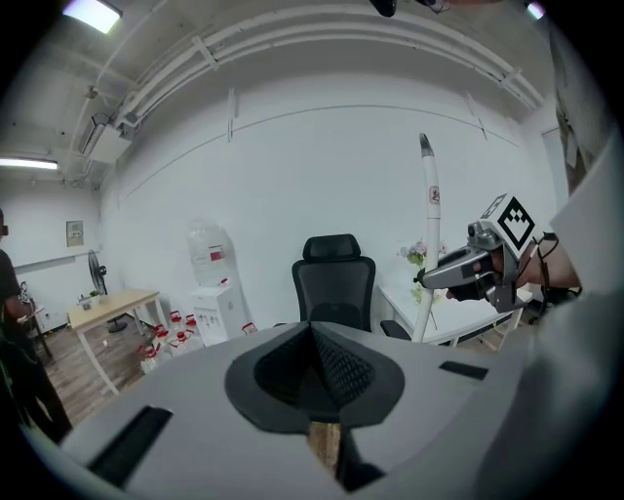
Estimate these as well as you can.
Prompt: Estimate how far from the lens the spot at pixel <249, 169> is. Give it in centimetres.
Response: Approx. 102.5 cm

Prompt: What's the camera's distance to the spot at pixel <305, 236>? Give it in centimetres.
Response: Approx. 103.6 cm

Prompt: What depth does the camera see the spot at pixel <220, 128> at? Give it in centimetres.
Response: Approx. 100.6 cm

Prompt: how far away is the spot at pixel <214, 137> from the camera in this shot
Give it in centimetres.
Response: Approx. 102.3 cm

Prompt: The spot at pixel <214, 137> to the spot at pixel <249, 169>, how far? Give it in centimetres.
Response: Approx. 58.7 cm

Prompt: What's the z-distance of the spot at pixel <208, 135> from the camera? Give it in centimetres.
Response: Approx. 102.7 cm

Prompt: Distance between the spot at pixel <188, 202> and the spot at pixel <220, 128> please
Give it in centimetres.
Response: Approx. 76.3 cm

